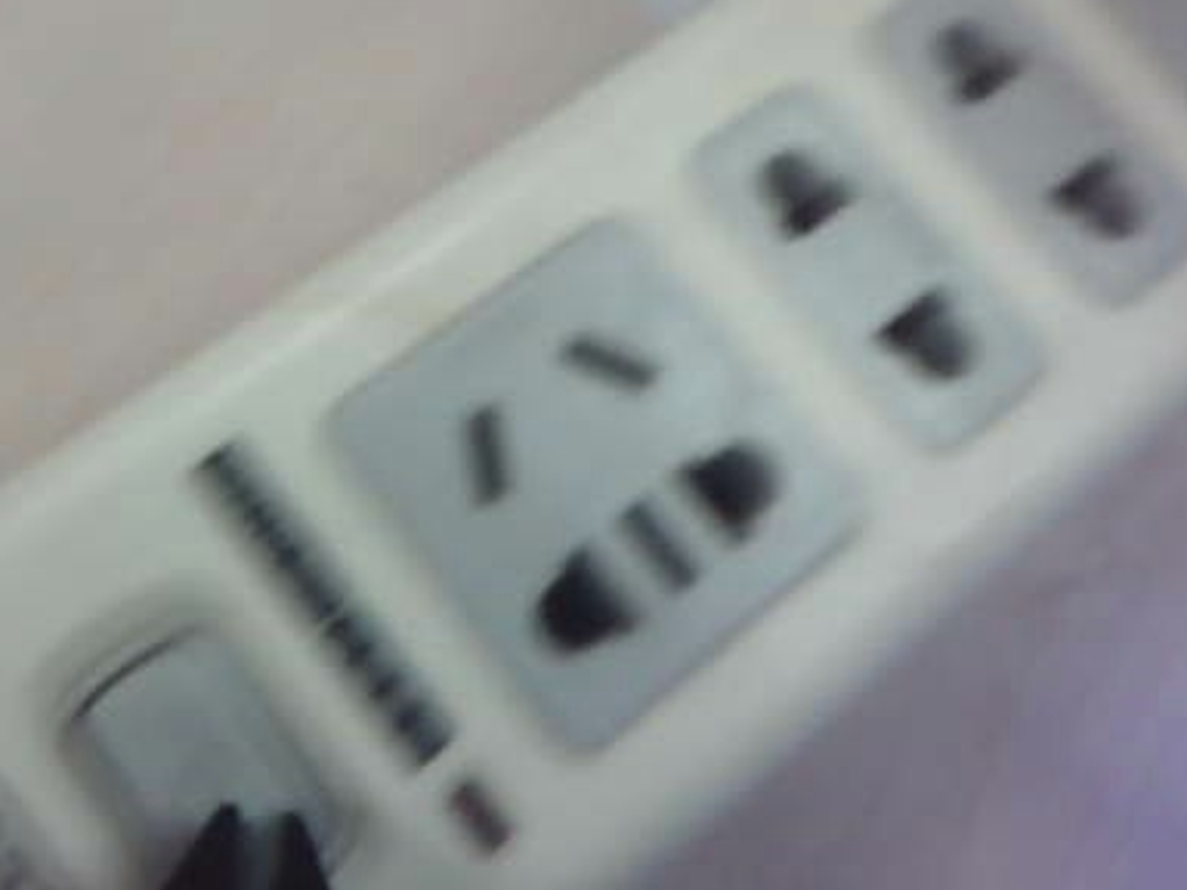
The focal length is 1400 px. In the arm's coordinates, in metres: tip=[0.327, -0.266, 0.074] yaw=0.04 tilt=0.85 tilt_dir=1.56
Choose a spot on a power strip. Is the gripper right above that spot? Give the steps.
Power strip: at (502, 548)
Going straight down, the gripper lands at: (258, 833)
Offset right in the image ~ 0.018 m
Offset up in the image ~ 0.021 m
Image right, in the arm's axes = (cos(yaw), sin(yaw)) = (cos(0.04), sin(0.04)) = (0.999, 0.040)
Image up, in the arm's axes = (-sin(yaw), cos(yaw)) = (-0.040, 0.999)
Move = offset right * image right + offset up * image up = 0.018 * (0.999, 0.040) + 0.021 * (-0.040, 0.999) = (0.017, 0.022) m
New position = tip + move = (0.327, -0.266) + (0.017, 0.022) = (0.344, -0.244) m
Distance to move = sqrt(0.017**2 + 0.022**2) = 0.028 m
Lined up (within 0.02 m)? 0.028 >= 0.02, so no
